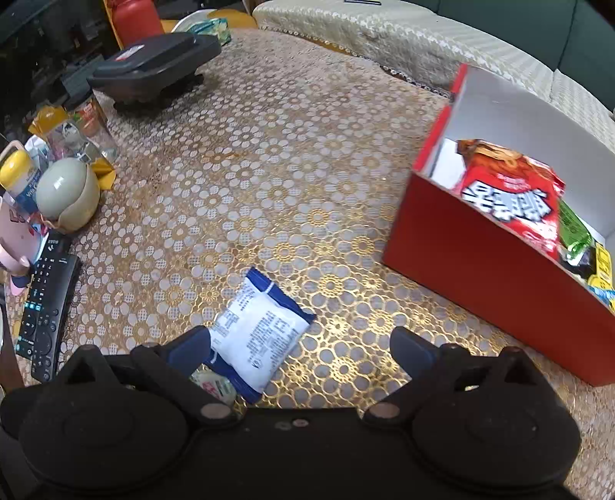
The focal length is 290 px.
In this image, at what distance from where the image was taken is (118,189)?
30.5cm

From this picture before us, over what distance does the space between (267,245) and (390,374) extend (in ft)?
0.48

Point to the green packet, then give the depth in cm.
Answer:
[215,385], 18.1 cm

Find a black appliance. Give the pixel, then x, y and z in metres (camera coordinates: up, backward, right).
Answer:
[154, 65], at (0.278, -0.296, -0.210)

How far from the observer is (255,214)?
0.863 feet

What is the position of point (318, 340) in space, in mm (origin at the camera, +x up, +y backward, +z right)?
(-58, -206, 12)

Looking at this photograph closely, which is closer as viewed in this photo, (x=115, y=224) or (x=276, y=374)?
(x=276, y=374)

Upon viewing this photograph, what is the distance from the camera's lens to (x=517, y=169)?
15.0 cm

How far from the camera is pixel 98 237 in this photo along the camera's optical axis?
272mm

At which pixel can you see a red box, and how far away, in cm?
[481,277], 15.7 cm

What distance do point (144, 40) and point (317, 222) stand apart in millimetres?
473

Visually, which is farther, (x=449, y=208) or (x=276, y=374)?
(x=276, y=374)

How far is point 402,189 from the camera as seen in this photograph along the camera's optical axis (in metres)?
0.26

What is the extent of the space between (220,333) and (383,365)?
4.73 inches

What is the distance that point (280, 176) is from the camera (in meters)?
0.28

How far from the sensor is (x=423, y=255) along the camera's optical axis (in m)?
0.18

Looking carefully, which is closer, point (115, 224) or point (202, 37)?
point (115, 224)

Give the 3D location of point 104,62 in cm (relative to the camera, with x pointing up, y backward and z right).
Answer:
(36.4, -33.0, -36.0)

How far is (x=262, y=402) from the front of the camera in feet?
0.62

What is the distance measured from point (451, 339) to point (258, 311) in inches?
5.87

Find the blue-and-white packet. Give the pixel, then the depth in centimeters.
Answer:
(258,339), 19.5 centimeters

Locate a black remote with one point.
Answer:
(46, 308)

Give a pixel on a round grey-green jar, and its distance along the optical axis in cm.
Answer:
(65, 192), 23.0 cm
